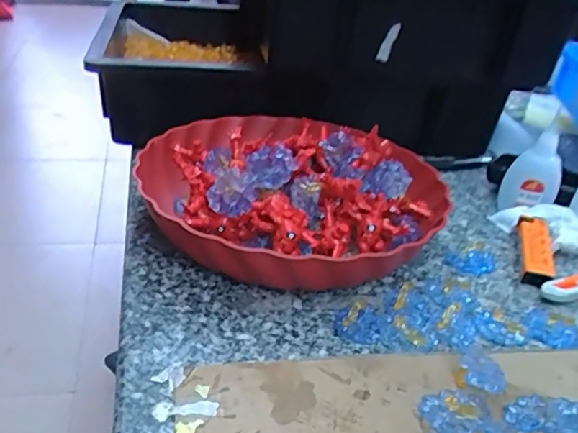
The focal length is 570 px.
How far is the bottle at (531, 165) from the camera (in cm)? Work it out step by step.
Edges: (550, 126), (550, 203)
True size ≈ 7.0 cm
Size in the image = 203 − 126 = 77 px
Depth = focal length × true size ÷ size in the image = 570 × 7.0 ÷ 77 = 51.8 cm
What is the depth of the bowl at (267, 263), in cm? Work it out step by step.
Edges: (132, 175), (451, 201)
True size ≈ 25.6 cm
Size in the image = √((451 − 132)² + (201 − 175)²) = 320 px
Depth = focal length × true size ÷ size in the image = 570 × 25.6 ÷ 320 = 45.6 cm
